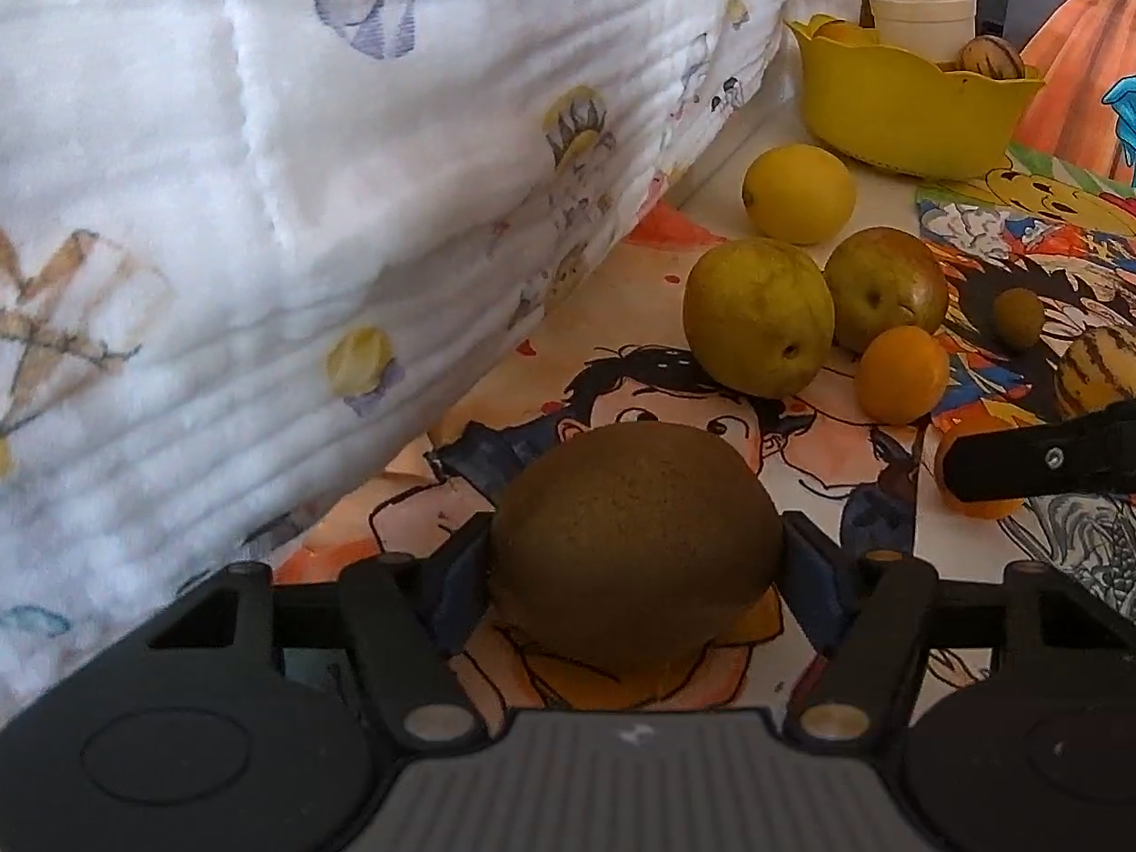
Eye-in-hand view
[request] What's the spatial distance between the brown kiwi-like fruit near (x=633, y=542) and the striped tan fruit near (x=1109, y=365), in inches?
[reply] I'd say 7.5 inches.
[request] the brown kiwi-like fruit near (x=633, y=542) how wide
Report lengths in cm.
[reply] My estimate is 5.7 centimeters.
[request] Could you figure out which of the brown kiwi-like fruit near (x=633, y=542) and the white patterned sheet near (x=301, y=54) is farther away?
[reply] The brown kiwi-like fruit is further away.
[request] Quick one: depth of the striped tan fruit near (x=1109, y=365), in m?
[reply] I'd say 0.201 meters.
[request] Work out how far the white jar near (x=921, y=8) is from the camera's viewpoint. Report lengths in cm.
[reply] Its depth is about 39.8 centimeters.
